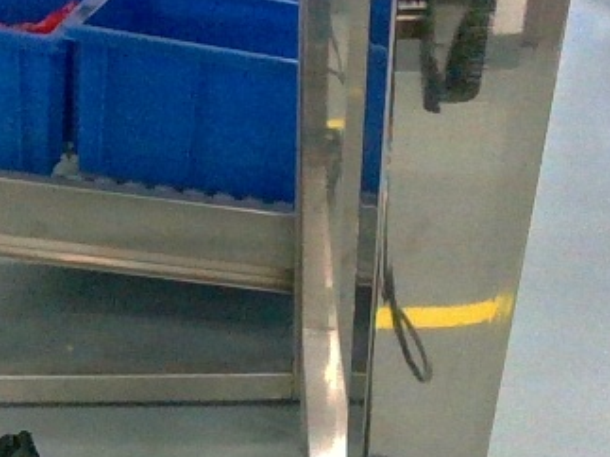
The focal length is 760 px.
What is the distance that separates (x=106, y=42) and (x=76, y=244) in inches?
9.10

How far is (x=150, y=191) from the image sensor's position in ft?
2.824

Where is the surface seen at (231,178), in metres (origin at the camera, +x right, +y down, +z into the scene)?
(-0.088, -0.058, 0.899)

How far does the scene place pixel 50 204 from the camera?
2.754 feet

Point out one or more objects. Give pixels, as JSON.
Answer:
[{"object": "mirrored steel post", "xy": [444, 287]}]

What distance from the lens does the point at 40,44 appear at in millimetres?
789

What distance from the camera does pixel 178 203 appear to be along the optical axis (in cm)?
84.5

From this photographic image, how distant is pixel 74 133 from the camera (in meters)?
0.880

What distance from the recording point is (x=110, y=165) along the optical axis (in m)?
0.879

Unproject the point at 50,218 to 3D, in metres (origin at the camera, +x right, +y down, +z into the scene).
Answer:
(-0.290, -0.012, 0.847)

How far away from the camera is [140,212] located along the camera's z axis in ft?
2.786

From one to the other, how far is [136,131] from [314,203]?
0.258m

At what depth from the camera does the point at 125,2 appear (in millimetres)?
1027
